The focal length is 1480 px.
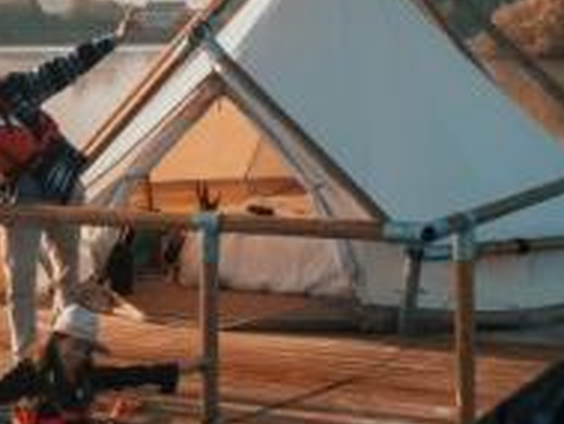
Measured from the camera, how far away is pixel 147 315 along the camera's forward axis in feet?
44.1

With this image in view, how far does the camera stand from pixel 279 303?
46.3 ft

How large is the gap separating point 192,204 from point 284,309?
3745 mm

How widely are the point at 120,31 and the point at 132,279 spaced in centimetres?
354

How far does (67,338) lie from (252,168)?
30.2ft

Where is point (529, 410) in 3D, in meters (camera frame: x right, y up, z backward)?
(1.81, -1.47, -11.18)

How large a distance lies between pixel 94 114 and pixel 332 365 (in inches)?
1388

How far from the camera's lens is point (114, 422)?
914 cm

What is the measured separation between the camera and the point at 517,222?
14007mm

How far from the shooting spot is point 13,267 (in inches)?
445

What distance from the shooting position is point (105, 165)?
1391cm

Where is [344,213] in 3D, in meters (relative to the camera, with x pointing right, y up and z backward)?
(0.53, -0.02, -13.11)

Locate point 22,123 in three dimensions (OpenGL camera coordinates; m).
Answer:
(-1.92, 0.65, -10.90)

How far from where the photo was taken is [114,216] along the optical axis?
9865 millimetres

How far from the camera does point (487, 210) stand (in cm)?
1007

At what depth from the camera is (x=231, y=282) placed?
1469 cm
